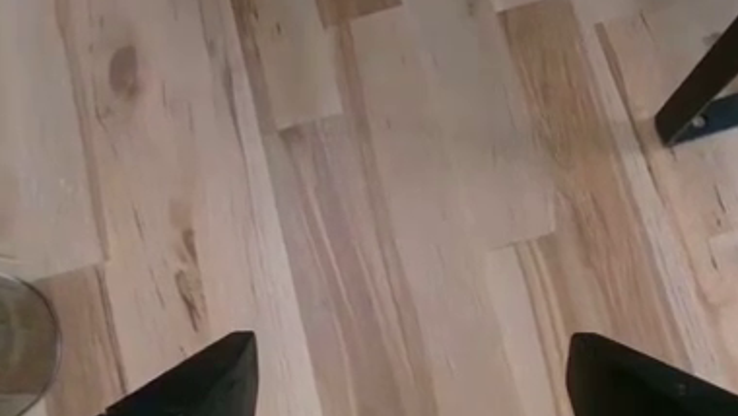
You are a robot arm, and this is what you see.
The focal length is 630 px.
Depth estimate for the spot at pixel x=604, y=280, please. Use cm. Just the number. 29.0
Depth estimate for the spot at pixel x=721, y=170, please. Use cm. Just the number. 29.6
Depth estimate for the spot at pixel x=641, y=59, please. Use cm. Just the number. 31.6
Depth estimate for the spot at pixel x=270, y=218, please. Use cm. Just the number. 31.6
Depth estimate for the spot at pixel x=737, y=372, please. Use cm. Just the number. 27.3
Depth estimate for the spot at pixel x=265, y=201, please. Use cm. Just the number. 31.8
